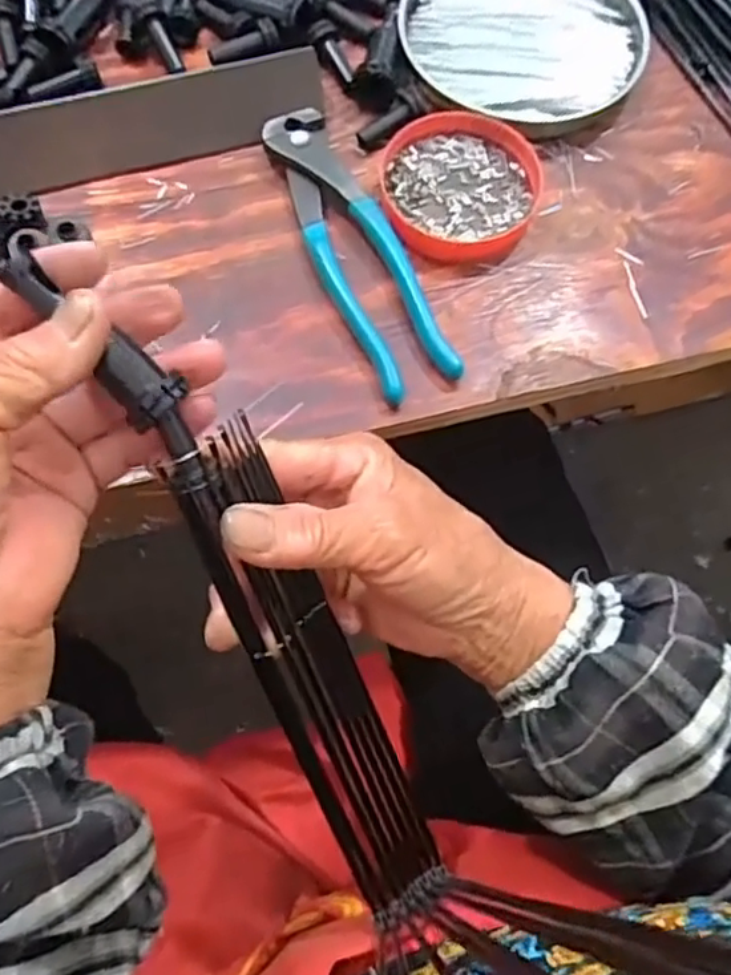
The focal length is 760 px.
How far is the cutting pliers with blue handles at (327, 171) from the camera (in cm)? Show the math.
Endpoints: (308, 107), (451, 382)
True span ≈ 15.1 cm
Apparent span = √((451 − 308)² + (382 − 107)²) = 310 px
Distance from the camera = focal length × true span ÷ apparent span = 760 × 15.1 ÷ 310 = 37.0 cm
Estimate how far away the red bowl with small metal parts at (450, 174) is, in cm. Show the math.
Endpoints: (378, 185), (543, 185)
True span ≈ 8.3 cm
Apparent span = 543 − 378 = 165 px
Distance from the camera = focal length × true span ÷ apparent span = 760 × 8.3 ÷ 165 = 38.2 cm
